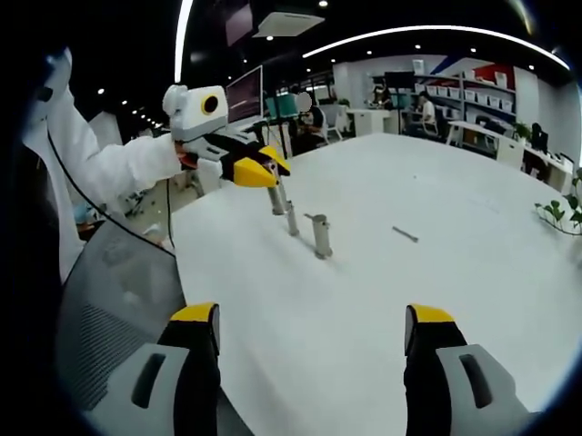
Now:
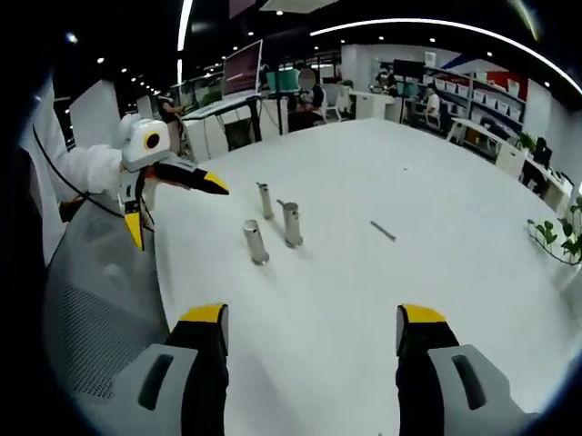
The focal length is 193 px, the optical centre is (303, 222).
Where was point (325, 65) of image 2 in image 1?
[319, 87]
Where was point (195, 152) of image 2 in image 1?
[203, 182]
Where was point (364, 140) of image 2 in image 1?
[370, 154]
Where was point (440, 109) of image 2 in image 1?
[436, 115]
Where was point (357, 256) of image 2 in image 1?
[386, 260]
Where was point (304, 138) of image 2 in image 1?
[312, 158]
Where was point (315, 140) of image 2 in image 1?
[324, 159]
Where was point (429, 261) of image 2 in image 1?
[452, 255]
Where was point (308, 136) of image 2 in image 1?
[317, 156]
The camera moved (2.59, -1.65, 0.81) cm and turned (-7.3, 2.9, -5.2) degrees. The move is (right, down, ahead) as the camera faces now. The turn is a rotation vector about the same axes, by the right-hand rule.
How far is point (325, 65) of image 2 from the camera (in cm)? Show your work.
In image 1: (319, 87)
Lens distortion: too large to triangulate
Depth by eye ≈ 414.8 cm
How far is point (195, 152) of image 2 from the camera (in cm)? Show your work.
In image 1: (203, 182)
Lens distortion: too large to triangulate
Depth by eye ≈ 184.7 cm
